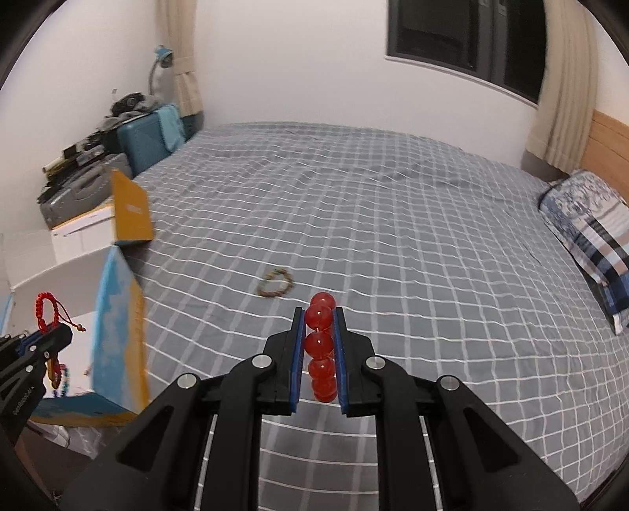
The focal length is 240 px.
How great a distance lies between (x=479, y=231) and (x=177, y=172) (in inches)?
41.08

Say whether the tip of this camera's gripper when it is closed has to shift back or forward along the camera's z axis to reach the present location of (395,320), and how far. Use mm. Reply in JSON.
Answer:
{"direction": "forward", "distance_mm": 214}

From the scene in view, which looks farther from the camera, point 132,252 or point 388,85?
point 388,85

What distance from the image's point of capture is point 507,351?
0.923ft

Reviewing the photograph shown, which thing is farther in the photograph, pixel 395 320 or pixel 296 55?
pixel 296 55

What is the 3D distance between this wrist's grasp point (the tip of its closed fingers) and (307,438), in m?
0.189

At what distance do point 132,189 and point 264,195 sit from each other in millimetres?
363

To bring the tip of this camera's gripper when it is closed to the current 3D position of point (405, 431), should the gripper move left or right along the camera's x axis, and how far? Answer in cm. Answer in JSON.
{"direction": "right", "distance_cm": 1.9}

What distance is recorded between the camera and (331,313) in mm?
113

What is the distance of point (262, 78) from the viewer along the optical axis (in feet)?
3.049

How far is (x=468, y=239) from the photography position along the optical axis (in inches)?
20.76

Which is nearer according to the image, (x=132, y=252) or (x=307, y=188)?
(x=132, y=252)

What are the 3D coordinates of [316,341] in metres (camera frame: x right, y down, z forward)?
(-0.002, 0.038, 0.104)

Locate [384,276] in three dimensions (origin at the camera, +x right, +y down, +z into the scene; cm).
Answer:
(11.0, 3.5, 41.6)

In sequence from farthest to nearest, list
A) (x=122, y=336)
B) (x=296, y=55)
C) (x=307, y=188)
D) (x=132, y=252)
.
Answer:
1. (x=296, y=55)
2. (x=307, y=188)
3. (x=132, y=252)
4. (x=122, y=336)

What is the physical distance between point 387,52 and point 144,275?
1186mm

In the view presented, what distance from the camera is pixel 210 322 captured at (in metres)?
0.325

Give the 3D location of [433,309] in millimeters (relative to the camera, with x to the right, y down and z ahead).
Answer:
(181, 87, 358)

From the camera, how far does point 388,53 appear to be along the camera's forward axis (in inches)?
29.72

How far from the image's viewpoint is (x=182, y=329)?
30.5cm

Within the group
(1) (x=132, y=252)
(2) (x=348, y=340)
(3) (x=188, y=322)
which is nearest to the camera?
(2) (x=348, y=340)

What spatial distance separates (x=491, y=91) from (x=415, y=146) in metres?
0.525

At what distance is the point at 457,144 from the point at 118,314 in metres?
1.311

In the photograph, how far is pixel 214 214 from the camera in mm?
560

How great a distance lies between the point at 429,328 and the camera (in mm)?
333

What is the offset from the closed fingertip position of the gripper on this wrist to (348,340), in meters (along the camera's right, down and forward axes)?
(0.009, -0.005, -0.042)

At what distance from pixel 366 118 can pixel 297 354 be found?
114.0 cm
